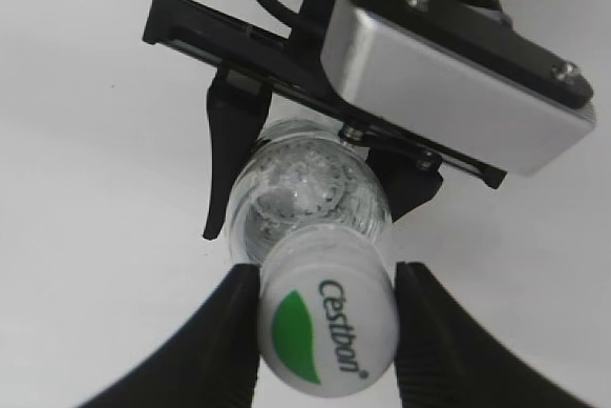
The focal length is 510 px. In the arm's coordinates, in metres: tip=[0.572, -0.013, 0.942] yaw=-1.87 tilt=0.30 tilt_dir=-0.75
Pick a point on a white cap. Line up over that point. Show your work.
White cap: at (328, 320)
Spot straight below the gripper: (329, 303)
Gap right in the image ≈ -0.003 m
Gap up in the image ≈ 0.002 m
Image right, in the arm's axes = (cos(yaw), sin(yaw)) = (cos(-1.87), sin(-1.87)) = (-0.295, -0.956)
Image up, in the arm's axes = (-sin(yaw), cos(yaw)) = (0.956, -0.295)
Move = gap right * image right + gap up * image up = -0.003 * (-0.295, -0.956) + 0.002 * (0.956, -0.295) = (0.003, 0.002) m
New position = tip + move = (0.572, -0.013) + (0.003, 0.002) = (0.575, -0.011) m
Distance to move = sqrt(0.003^2 + 0.002^2) = 0.004 m
Lined up before the move (within 0.02 m)? 0.004 < 0.02, so yes
